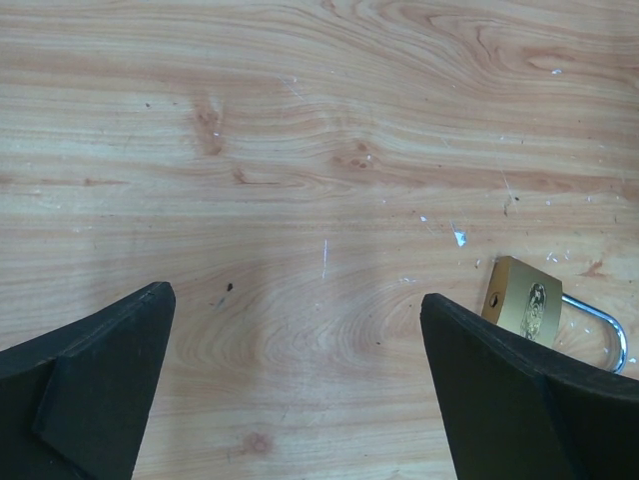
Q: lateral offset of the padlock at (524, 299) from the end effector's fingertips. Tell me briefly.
Around 5.5 in right.
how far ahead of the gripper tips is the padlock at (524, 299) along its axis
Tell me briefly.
Roughly 2.6 in ahead of the tips.
